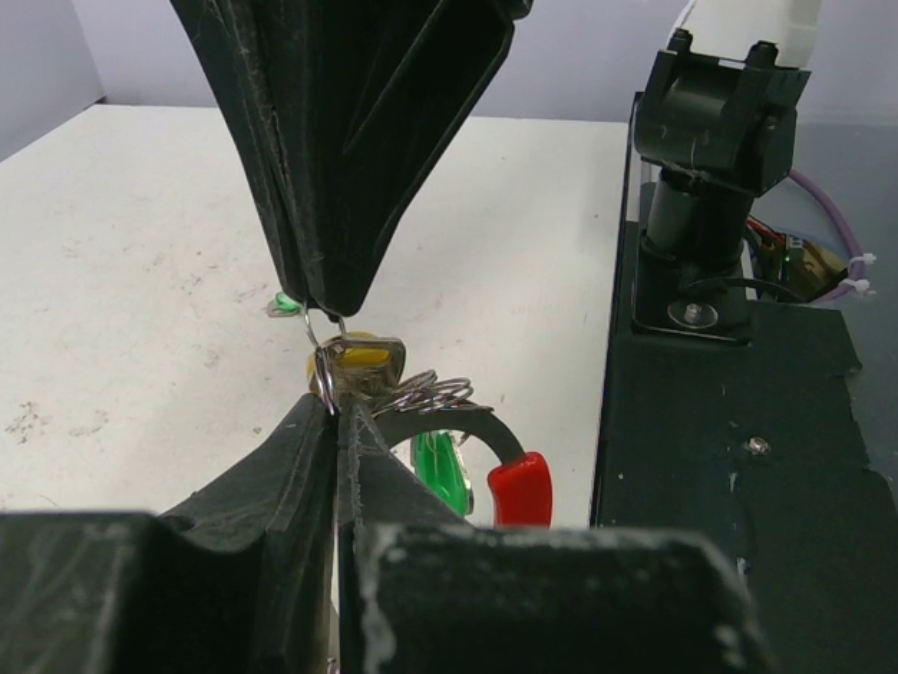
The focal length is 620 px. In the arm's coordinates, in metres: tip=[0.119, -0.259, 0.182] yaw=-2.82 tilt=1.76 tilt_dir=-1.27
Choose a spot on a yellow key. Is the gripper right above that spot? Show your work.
Yellow key: at (362, 359)
Where the gripper would land: (335, 407)
Gap right in the picture ≈ 0.007 m
Gap up in the picture ≈ 0.006 m
Picture right, in the arm's axes = (cos(yaw), sin(yaw)) = (cos(-2.82), sin(-2.82)) = (-0.949, -0.316)
Picture up, in the arm's axes = (-sin(yaw), cos(yaw)) = (0.316, -0.949)
Move = gap right · picture right + gap up · picture up = 0.007 · (-0.949, -0.316) + 0.006 · (0.316, -0.949) = (-0.005, -0.008) m
New position = tip + move = (0.119, -0.259) + (-0.005, -0.008) = (0.114, -0.267) m
Distance to move = √((-0.005)² + (-0.008)²) = 0.009 m
Lined up (within 0.02 m)? 0.009 < 0.02, so yes
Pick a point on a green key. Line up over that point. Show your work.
Green key: at (443, 472)
Where the gripper would land: (335, 407)
Gap right in the picture ≈ 0.026 m
Gap up in the picture ≈ 0.003 m
Picture right, in the arm's axes = (cos(yaw), sin(yaw)) = (cos(-2.82), sin(-2.82)) = (-0.949, -0.316)
Picture up, in the arm's axes = (-sin(yaw), cos(yaw)) = (0.316, -0.949)
Move = gap right · picture right + gap up · picture up = 0.026 · (-0.949, -0.316) + 0.003 · (0.316, -0.949) = (-0.024, -0.011) m
New position = tip + move = (0.119, -0.259) + (-0.024, -0.011) = (0.095, -0.270) m
Distance to move = √((-0.024)² + (-0.011)²) = 0.026 m
Lined up before moving (within 0.02 m)? 0.026 ≥ 0.02, so no
